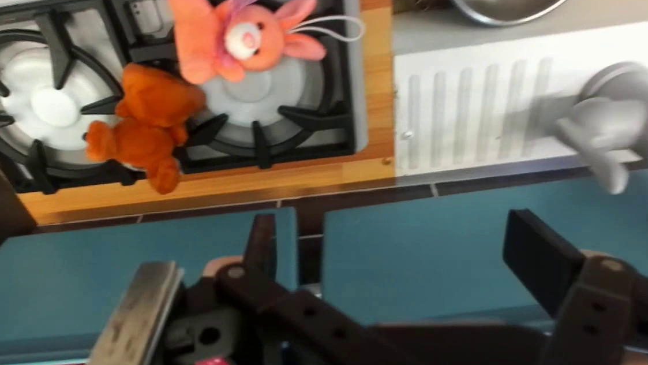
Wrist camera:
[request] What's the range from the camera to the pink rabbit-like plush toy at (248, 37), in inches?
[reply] 8.9 in.
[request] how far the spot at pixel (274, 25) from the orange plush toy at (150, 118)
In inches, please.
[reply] 4.1 in.
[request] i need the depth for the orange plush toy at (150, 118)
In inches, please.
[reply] 10.9 in.
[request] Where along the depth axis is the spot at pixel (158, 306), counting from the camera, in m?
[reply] 0.096 m.
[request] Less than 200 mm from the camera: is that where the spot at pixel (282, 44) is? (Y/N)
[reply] N.
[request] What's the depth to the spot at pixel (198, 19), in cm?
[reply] 23.1 cm.
